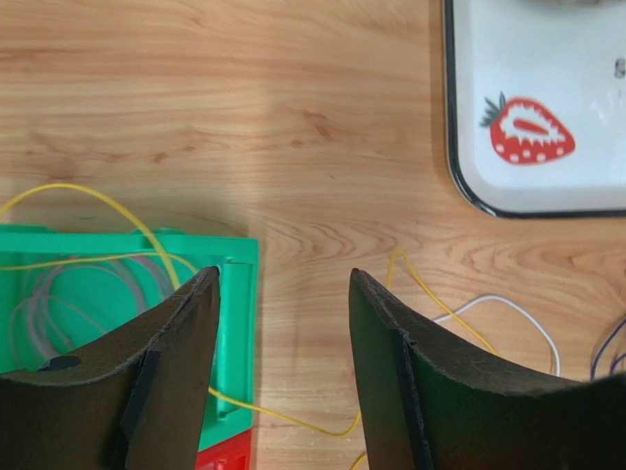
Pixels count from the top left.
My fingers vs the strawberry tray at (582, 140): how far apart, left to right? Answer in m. 0.206m right
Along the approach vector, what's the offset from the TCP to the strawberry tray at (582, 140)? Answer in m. 0.165m
